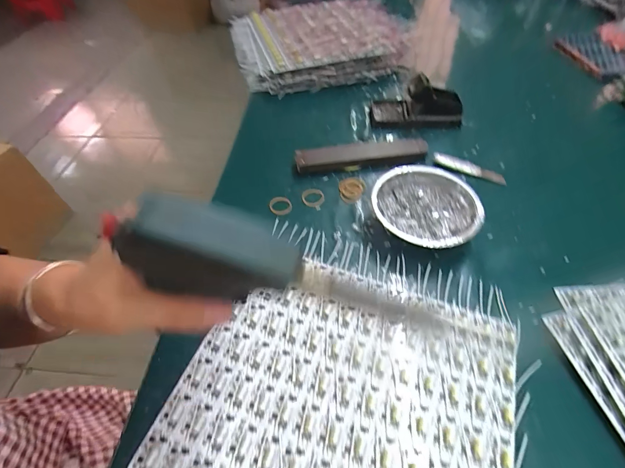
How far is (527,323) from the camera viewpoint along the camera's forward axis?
0.336m

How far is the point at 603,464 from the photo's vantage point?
0.267m

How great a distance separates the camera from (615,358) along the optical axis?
28.7 cm

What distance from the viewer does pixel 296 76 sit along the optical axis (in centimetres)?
61.4

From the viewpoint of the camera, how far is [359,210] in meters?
0.442

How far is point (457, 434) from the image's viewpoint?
27.6 cm

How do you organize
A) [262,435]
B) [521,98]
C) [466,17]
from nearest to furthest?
[262,435] < [521,98] < [466,17]

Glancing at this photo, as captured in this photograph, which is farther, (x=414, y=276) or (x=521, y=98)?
(x=521, y=98)

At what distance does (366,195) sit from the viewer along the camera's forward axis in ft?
1.484

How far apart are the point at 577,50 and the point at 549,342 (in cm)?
70.9

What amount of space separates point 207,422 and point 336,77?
0.621 metres

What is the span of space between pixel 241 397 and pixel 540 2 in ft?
4.450

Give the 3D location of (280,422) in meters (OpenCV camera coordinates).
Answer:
(-0.028, 0.165, 0.285)

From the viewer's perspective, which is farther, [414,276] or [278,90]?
[278,90]

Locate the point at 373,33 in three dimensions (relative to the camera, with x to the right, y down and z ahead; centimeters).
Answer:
(12.5, -41.0, 66.6)

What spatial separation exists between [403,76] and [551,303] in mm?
532

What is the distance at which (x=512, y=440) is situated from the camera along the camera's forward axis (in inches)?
10.76

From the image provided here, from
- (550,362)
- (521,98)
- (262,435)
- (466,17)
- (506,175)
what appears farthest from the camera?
(466,17)

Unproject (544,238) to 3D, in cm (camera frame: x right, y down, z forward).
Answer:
(29.0, 0.6, 40.6)

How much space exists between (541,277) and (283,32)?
675 mm

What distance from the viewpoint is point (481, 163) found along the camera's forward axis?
0.495m

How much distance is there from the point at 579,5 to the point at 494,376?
1183 mm

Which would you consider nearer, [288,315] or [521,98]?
[288,315]
